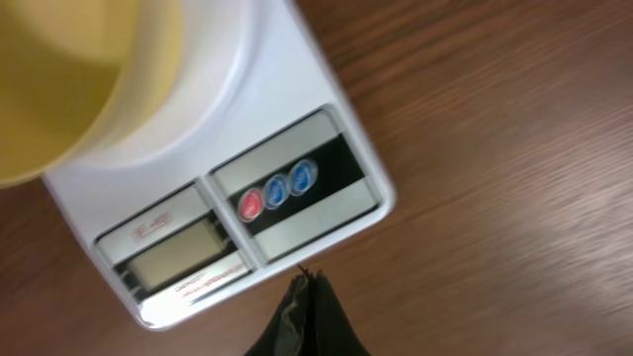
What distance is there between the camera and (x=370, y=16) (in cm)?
16.3

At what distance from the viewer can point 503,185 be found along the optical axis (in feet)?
0.54

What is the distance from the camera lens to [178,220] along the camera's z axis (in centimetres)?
16.2

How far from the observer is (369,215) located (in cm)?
15.8

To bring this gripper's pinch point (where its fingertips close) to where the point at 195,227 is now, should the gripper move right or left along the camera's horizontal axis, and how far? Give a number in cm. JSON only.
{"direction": "left", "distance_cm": 6.1}

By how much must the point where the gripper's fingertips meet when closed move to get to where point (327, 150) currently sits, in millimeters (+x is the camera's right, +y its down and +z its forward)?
(6, -47, 57)

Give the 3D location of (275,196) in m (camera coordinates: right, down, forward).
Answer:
(-0.020, 0.009, 0.158)

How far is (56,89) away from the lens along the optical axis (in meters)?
0.14

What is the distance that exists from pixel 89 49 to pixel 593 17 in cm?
23.3

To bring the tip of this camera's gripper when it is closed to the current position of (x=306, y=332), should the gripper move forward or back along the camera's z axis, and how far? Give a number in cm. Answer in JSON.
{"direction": "back", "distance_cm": 3.3}

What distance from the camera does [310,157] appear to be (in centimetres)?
15.3

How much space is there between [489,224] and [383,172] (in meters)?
0.07

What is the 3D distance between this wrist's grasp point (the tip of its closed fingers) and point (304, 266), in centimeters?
8.6

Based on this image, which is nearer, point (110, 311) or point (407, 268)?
point (407, 268)

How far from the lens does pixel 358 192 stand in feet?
0.51

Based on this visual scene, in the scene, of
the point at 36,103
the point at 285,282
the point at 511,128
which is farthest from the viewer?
the point at 285,282

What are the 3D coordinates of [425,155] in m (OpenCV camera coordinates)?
(0.057, -0.012, 0.167)

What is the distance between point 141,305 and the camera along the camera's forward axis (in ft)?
0.57

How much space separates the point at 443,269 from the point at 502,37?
0.12 m

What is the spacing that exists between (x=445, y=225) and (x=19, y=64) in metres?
0.21

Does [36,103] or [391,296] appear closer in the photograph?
[36,103]

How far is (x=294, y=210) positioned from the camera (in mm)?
159

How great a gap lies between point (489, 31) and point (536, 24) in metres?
0.02

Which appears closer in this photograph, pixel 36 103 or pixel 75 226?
pixel 36 103

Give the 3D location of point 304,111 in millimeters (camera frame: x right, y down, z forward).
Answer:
(-6, -31, 149)

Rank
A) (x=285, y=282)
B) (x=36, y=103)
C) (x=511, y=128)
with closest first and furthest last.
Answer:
1. (x=36, y=103)
2. (x=511, y=128)
3. (x=285, y=282)

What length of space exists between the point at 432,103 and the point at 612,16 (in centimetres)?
9.2
